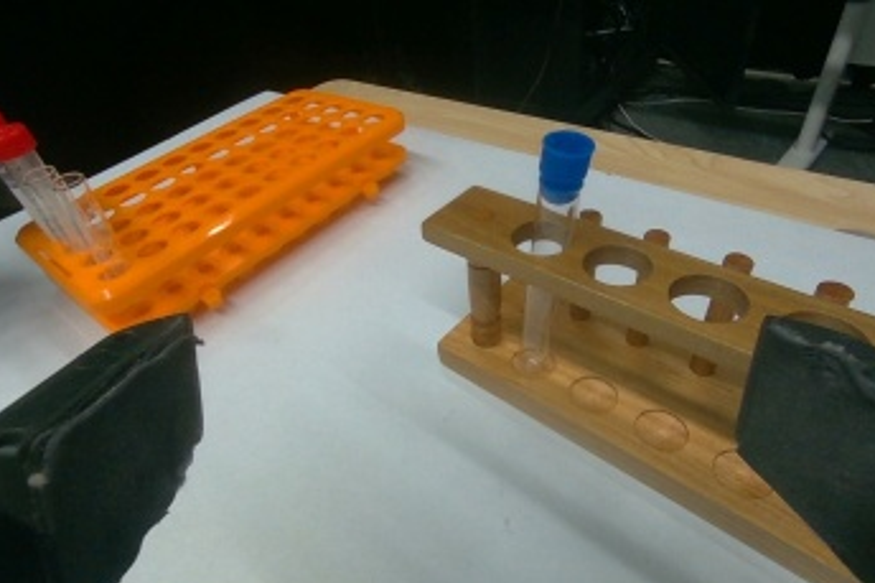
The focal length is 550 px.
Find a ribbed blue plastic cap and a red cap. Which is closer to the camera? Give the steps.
Ribbed blue plastic cap: pixel (568, 146), depth ≈ 17.0 cm
Red cap: pixel (8, 141), depth ≈ 26.6 cm
Compare the depths: 17.0 < 26.6
Closer: ribbed blue plastic cap
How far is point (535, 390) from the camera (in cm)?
23.9
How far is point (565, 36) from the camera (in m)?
1.470
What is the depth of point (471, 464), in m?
0.233
